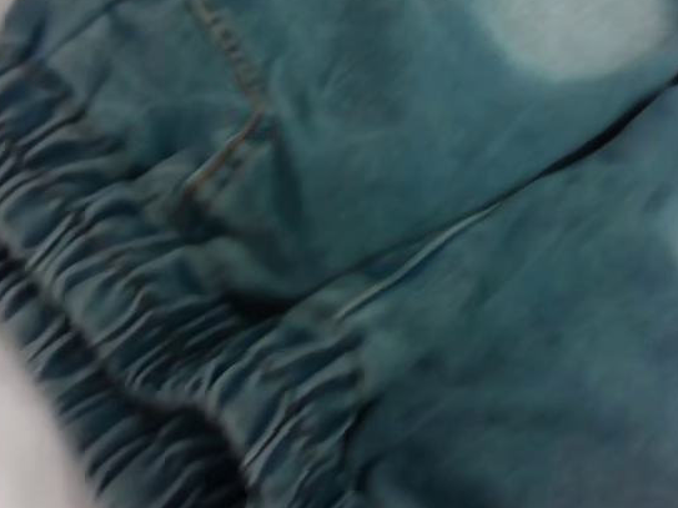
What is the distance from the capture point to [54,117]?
0.228 meters

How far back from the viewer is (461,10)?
352mm

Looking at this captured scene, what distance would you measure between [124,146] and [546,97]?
18.7 centimetres

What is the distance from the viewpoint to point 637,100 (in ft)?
1.128

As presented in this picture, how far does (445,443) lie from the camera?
0.239m

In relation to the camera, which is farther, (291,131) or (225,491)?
(291,131)

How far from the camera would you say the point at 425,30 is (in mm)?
325

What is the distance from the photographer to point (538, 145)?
30.3cm

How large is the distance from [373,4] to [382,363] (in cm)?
16.4

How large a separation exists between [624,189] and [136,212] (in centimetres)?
19.8

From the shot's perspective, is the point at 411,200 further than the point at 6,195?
Yes

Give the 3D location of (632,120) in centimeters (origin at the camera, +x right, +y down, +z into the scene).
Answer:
(12.7, -5.8, 33.6)

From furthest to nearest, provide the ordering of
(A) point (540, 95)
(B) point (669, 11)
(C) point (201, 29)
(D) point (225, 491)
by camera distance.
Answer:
(B) point (669, 11), (A) point (540, 95), (C) point (201, 29), (D) point (225, 491)

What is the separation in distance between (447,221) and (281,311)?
7.3 cm

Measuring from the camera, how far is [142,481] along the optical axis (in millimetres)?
197

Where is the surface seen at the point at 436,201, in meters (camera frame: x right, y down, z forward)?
(0.034, -0.018, 0.265)

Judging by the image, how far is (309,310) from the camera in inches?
8.93

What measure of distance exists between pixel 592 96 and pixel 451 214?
0.114 metres

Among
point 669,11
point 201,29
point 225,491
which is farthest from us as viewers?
point 669,11

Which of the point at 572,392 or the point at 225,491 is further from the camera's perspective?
the point at 572,392

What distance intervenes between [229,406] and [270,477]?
0.021 metres

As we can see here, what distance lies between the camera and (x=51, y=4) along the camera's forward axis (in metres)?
0.245

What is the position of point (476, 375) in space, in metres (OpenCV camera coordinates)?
(0.046, 0.040, 0.255)
